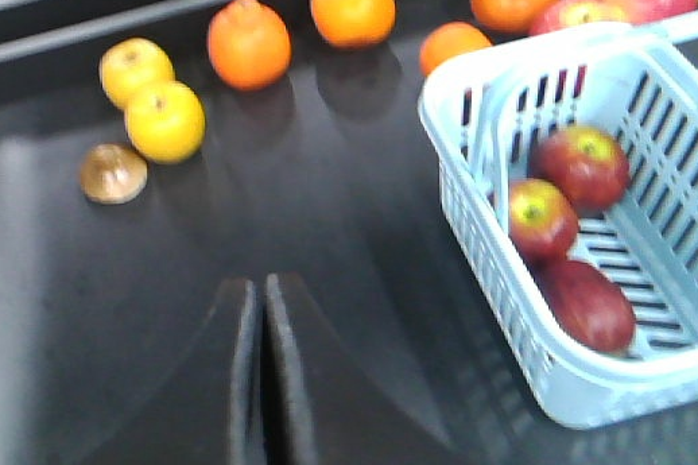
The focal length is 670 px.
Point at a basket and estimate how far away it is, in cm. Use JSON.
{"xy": [617, 77], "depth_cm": 54.7}
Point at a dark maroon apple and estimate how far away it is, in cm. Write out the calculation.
Location: (581, 158)
Edges: (562, 193), (609, 133)
Size in pixels = √((609 - 562)² + (193 - 133)²) = 76 px
Actual size ≈ 6.6 cm
Distance from the camera = focal length · actual size / size in pixels = 670 · 6.6 / 76 = 58.2 cm
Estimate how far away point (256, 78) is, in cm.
73.7
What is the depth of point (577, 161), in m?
0.541
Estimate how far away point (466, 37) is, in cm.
67.1
